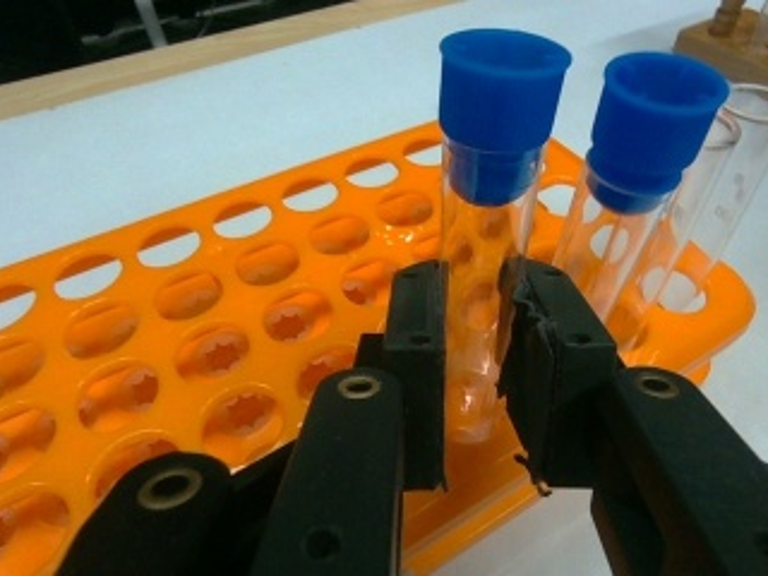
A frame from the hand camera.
Prompt: To centre the blue cap at (666, 90) in the frame, would a right or left pan of the camera help?
[A] right
[B] left
Response: [A]

Prompt: If this photo were printed as a transparency, would the blue-capped tube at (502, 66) appear on the right or left when viewed face-down?
[A] left
[B] right
Response: [A]

Prompt: Reading this photo left to right like a line of text, which comes first, the blue cap at (666, 90) or the blue-capped tube?
[A] the blue cap
[B] the blue-capped tube
Response: [B]

